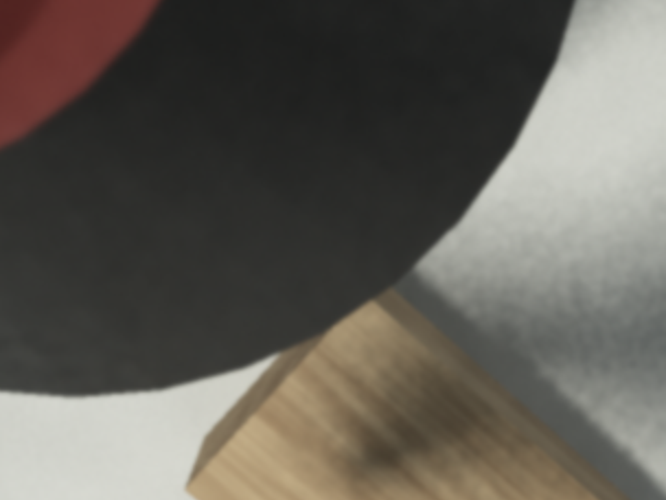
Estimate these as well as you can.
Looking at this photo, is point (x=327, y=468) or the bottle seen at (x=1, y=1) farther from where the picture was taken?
point (x=327, y=468)
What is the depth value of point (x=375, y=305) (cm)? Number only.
16.5
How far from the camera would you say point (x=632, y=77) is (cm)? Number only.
18.3
